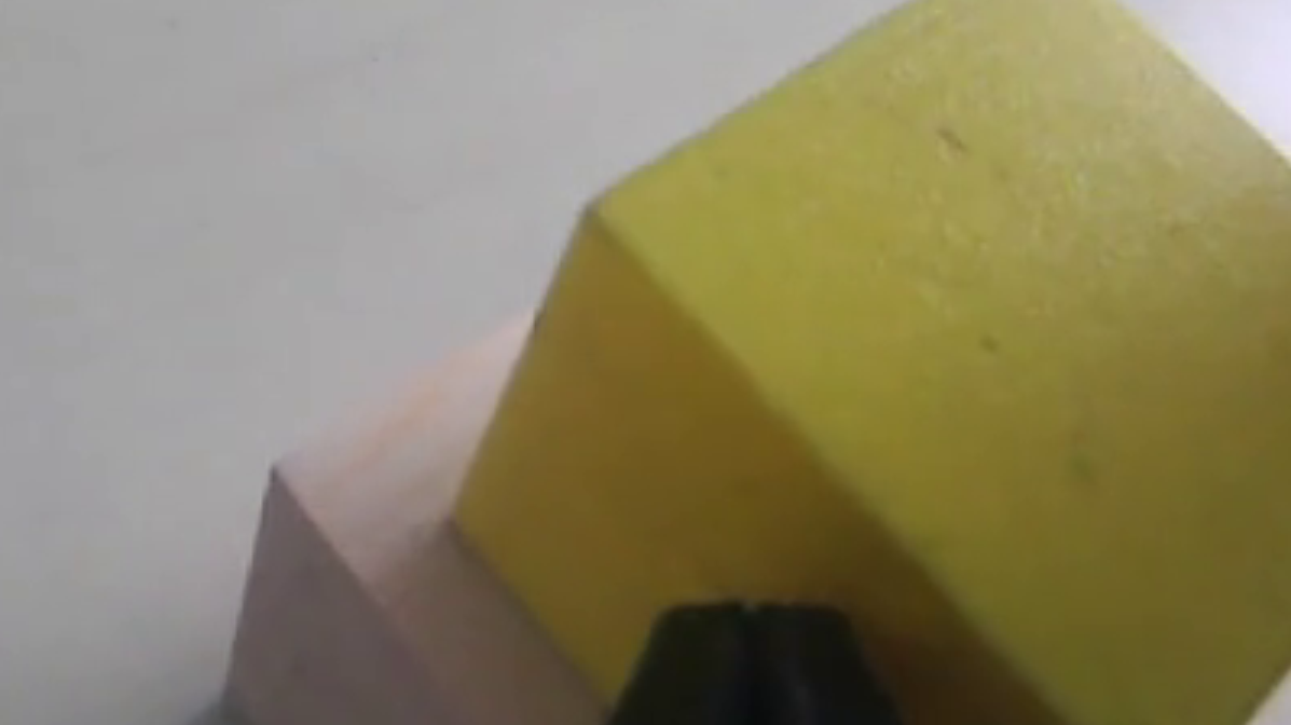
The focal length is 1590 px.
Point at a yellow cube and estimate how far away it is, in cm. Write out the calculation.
Position in the image: (982, 347)
Edges: (662, 163), (1251, 712)
Size in the image = √((1251 − 662)² + (712 − 163)²) = 805 px
True size ≈ 5.6 cm
Depth = focal length × true size / size in the image = 1590 × 5.6 / 805 = 11.1 cm
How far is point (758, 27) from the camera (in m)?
0.327
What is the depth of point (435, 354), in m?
0.263
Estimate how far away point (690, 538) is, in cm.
12.7
